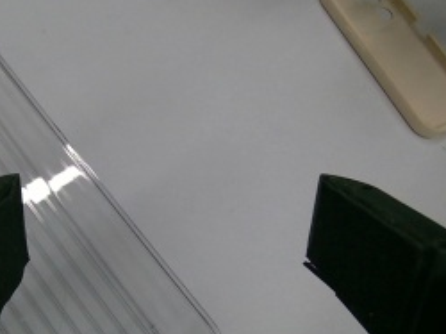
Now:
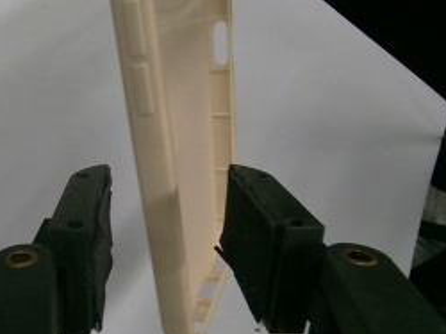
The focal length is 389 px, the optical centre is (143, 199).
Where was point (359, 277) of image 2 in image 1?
on the gripper
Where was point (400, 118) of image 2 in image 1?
out of view
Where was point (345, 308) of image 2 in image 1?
on the gripper
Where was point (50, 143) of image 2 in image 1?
[239, 66]
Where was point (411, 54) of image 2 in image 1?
out of view
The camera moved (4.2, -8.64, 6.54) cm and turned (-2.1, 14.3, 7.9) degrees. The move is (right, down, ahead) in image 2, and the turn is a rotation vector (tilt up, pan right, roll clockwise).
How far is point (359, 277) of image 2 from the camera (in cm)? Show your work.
In image 1: it moves with the camera, so can't triangulate
Estimated depth ~ 6.6 cm
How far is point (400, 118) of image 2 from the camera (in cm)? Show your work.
In image 1: out of view, so can't triangulate
Estimated depth ~ 40.3 cm
